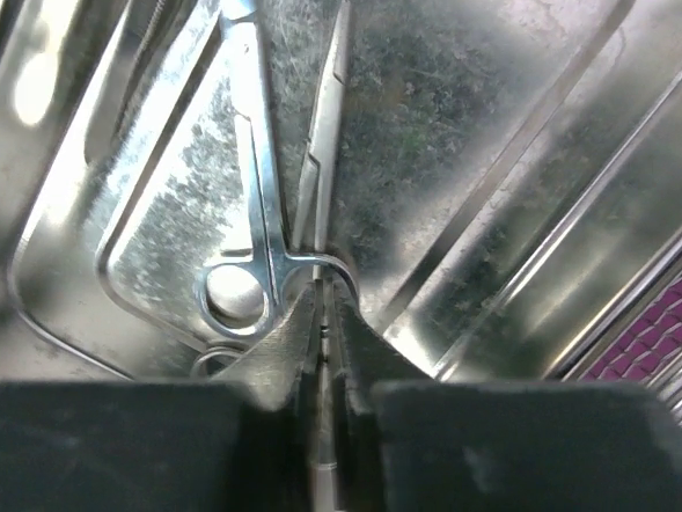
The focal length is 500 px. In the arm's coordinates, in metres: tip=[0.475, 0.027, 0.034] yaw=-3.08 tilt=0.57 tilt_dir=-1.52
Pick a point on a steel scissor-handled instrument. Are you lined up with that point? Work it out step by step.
Steel scissor-handled instrument: pixel (272, 263)
Spot straight below the gripper: (324, 271)
Gap right in the picture ≈ -0.016 m
Gap up in the picture ≈ 0.004 m
Picture right, in the arm's axes = (cos(yaw), sin(yaw)) = (cos(-3.08), sin(-3.08)) = (-0.998, -0.062)
Picture up, in the arm's axes = (-sin(yaw), cos(yaw)) = (0.062, -0.998)
Move = gap right * picture right + gap up * picture up = -0.016 * (-0.998, -0.062) + 0.004 * (0.062, -0.998) = (0.016, -0.003) m
Goal = tip + move = (0.475, 0.027) + (0.016, -0.003) = (0.491, 0.024) m
Distance to move = sqrt(0.016^2 + (-0.003)^2) = 0.016 m
Lined up (within 0.02 m)? 0.016 < 0.02, so yes
